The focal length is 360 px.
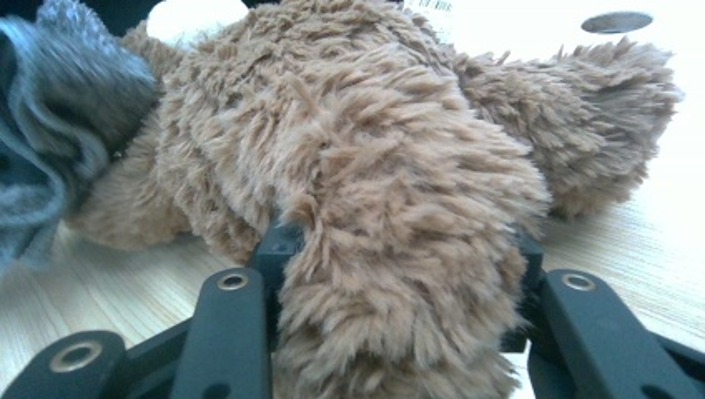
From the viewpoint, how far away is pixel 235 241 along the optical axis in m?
0.13

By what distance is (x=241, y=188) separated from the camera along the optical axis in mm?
96

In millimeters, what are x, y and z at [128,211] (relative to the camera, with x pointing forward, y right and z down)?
(195, -121, 7)

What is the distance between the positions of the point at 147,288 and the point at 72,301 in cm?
5.2

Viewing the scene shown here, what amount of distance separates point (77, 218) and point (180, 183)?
120mm

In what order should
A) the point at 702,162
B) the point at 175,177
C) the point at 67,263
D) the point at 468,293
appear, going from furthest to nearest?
the point at 67,263, the point at 702,162, the point at 175,177, the point at 468,293

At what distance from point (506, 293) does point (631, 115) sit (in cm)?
11.6

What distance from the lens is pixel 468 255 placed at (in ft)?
0.22

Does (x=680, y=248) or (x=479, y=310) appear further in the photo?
(x=680, y=248)

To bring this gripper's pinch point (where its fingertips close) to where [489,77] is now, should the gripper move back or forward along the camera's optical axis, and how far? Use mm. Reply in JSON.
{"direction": "forward", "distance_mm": 35}

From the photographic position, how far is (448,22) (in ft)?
1.41

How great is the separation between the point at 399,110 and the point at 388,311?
0.04 meters

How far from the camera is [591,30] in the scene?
1.041 feet

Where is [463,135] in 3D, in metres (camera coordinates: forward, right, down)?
(0.080, 0.025, -0.014)

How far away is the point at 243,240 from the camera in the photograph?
123mm

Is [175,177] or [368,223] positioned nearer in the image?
[368,223]

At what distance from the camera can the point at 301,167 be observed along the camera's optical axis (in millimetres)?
82

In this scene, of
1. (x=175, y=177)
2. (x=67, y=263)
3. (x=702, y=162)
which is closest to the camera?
(x=175, y=177)

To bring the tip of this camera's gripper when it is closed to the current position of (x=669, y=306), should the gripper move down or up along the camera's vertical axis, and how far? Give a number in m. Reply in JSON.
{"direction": "down", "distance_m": 0.033}

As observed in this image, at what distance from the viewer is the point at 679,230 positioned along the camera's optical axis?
0.15 meters

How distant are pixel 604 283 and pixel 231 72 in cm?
10.8

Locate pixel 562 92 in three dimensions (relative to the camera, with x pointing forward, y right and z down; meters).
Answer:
(0.142, 0.083, -0.042)

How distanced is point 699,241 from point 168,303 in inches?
9.85

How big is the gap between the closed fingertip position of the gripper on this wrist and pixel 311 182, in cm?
3.8

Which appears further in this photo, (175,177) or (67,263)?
(67,263)

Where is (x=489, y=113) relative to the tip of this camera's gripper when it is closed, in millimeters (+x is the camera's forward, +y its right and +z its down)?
(36, 48, -42)

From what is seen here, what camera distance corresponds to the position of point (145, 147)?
190 millimetres
